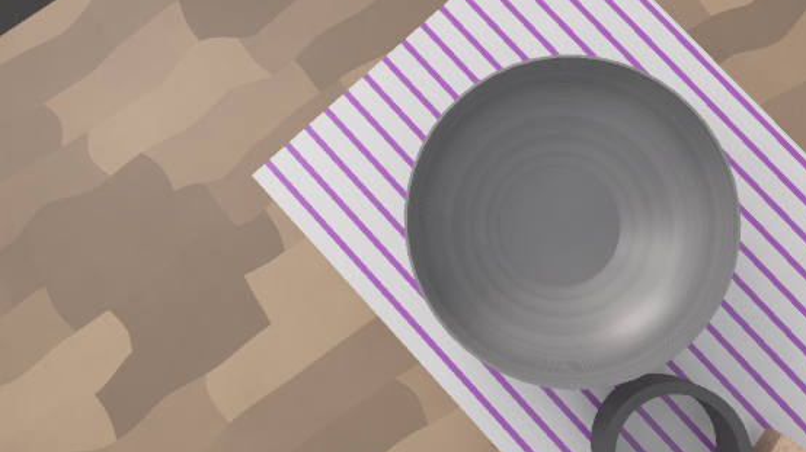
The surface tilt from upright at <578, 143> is 66°.
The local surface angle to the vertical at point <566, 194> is 90°.
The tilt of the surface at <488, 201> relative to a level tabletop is 24°.
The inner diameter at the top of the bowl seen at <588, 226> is 200 mm.
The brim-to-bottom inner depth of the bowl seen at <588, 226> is 65 mm.
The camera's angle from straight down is 6°.
